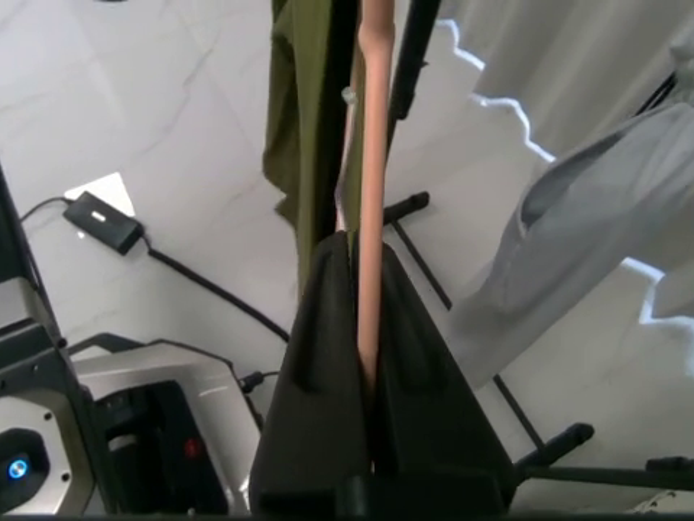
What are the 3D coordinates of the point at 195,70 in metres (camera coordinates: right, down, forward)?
(-0.512, -0.644, 1.540)

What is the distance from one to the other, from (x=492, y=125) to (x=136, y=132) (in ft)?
3.709

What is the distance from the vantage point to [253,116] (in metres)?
1.485

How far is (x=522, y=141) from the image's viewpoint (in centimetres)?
152.3

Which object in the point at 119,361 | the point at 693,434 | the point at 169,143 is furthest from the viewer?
the point at 169,143

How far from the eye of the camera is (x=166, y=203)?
131.6cm

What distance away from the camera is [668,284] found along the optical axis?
128.1 centimetres

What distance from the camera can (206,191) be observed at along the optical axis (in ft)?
4.424

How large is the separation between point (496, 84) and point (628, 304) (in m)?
0.759

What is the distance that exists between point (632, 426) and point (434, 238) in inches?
26.18

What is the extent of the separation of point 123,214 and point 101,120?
386 mm

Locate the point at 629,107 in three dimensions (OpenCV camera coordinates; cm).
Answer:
(68.2, -36.9, 117.2)

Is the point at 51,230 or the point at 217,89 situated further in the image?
the point at 217,89

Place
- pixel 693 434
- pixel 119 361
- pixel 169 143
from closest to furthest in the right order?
1. pixel 119 361
2. pixel 693 434
3. pixel 169 143

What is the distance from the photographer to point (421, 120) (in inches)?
60.08

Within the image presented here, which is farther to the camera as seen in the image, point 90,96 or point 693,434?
point 90,96

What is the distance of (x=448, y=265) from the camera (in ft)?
4.312

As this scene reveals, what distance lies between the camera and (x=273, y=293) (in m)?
1.239

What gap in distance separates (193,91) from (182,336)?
826 mm

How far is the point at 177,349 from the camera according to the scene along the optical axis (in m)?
0.923

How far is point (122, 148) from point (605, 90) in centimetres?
135.0

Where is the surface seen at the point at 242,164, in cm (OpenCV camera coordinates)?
(-32.0, -29.3, 140.3)

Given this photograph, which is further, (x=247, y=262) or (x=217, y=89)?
(x=217, y=89)
